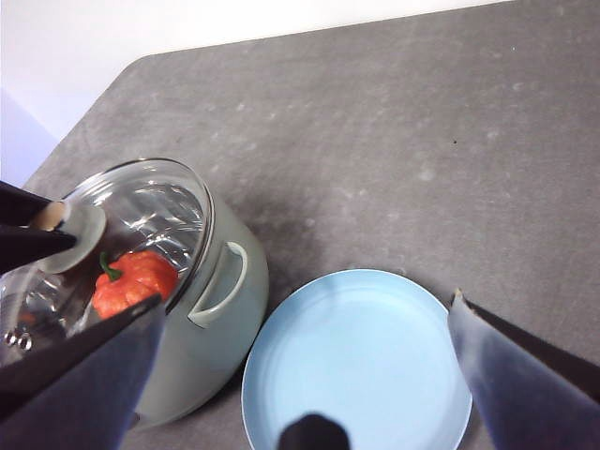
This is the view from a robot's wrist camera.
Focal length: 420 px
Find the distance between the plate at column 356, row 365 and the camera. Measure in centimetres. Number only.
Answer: 38
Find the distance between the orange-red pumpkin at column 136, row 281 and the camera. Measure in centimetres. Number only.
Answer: 40
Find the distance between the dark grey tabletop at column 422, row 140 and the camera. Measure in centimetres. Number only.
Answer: 52
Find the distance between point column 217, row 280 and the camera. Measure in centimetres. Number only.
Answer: 35
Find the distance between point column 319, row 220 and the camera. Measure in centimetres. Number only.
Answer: 51
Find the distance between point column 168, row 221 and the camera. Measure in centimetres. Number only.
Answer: 49
